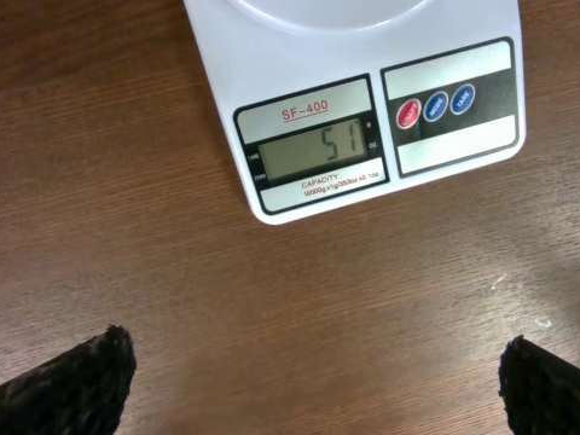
1. What is the distance between the camera and the spot at pixel (104, 254)?
22.5 cm
2. Length of the straight line joining the spot at pixel (308, 42) and the spot at pixel (106, 215)?
13.9 cm
3. how far is the spot at pixel (104, 254) from the spot at pixel (17, 208) in real life
4.9 cm
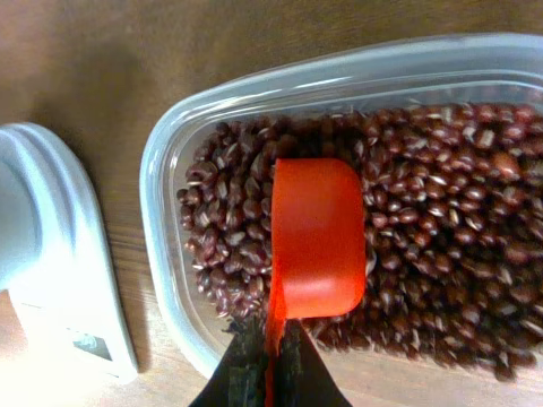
4. What is the distance between the camera and the spot at pixel (105, 291)?
28.8 cm
5. Length of the straight line joining the spot at pixel (66, 289) and the spot at pixel (440, 335)?
28.9 cm
6. how far is the spot at pixel (347, 381) from the spot at pixel (450, 301) in real life
10.8 cm
